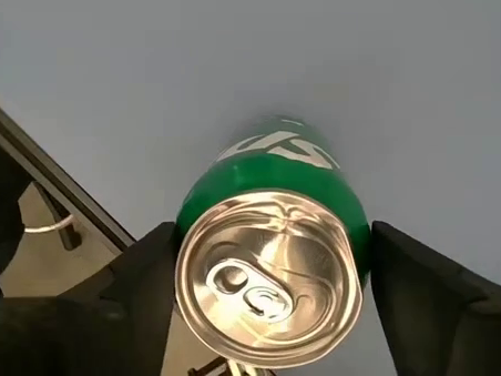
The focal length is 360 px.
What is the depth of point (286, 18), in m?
0.184
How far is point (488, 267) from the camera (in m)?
0.213
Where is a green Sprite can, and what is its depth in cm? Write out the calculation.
Position in the image: (272, 271)
Edge pixels: (183, 242), (368, 242)
Apparent size = 368 − 183 = 185 px
True size ≈ 4.9 cm
Distance from the camera = focal length × true size ÷ apparent size = 360 × 4.9 ÷ 185 = 9.5 cm
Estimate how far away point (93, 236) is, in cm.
23.5
